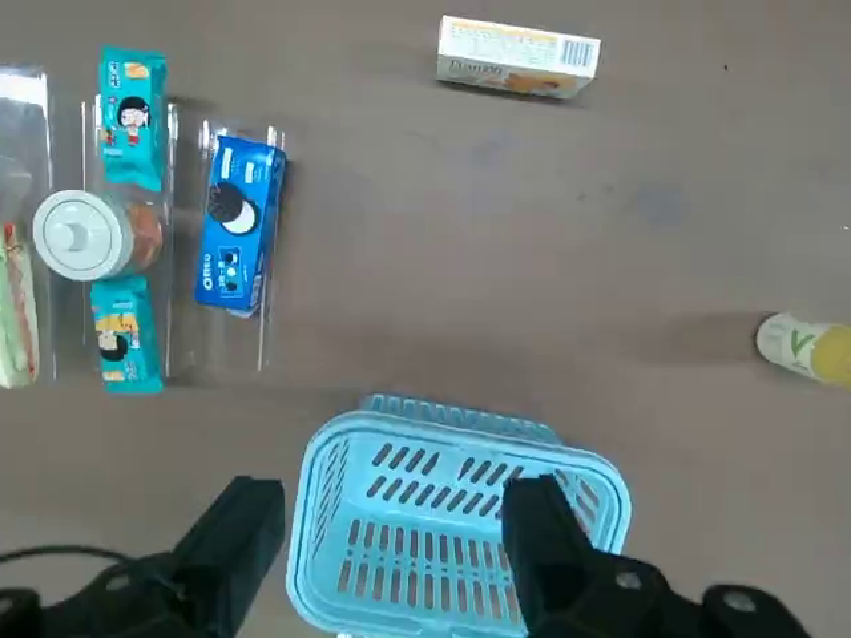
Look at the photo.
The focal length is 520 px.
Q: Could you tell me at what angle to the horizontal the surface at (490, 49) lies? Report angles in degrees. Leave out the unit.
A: 4
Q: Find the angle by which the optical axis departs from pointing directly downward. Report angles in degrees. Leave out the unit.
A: 10
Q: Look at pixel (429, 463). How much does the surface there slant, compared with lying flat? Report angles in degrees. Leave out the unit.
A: 1
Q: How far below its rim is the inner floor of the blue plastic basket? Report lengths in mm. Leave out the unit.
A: 173
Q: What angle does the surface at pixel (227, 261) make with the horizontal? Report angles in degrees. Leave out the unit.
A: 1
